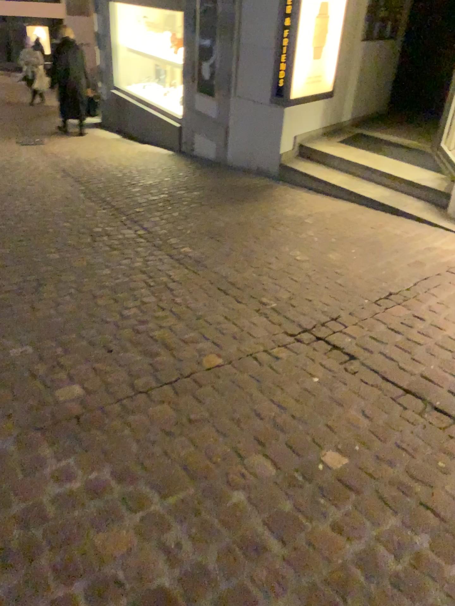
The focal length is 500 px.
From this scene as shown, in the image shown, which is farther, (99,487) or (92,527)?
(99,487)

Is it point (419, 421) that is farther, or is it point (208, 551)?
point (419, 421)

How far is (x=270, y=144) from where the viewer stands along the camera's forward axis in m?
4.97

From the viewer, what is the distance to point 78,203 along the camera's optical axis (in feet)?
15.2

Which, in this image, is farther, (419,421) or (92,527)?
(419,421)

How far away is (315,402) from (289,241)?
1.85m

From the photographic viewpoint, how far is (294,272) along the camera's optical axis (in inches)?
126

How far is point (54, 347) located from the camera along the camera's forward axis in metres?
2.31

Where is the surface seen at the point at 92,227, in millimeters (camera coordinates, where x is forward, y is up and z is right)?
(3990, 550, -1066)

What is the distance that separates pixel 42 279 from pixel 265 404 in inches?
67.2

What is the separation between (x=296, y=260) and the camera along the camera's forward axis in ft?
11.1

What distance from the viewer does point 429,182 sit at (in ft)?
14.1

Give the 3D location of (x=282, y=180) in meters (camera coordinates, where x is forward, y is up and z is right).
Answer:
(4.97, 1.15, 0.55)

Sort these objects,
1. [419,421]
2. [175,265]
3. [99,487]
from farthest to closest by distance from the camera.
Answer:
[175,265]
[419,421]
[99,487]

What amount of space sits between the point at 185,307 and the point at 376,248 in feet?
5.12

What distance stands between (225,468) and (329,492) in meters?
0.34

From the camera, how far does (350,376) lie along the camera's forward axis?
7.30 feet

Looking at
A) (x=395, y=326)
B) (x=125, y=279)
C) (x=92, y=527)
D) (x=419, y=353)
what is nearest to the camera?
(x=92, y=527)

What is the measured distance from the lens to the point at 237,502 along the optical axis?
5.01ft

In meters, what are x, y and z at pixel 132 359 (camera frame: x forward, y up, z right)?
(2.25, -0.28, -0.42)

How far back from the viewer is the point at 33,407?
1.90 meters

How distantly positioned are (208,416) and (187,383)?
0.78ft

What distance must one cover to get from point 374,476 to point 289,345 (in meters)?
0.86
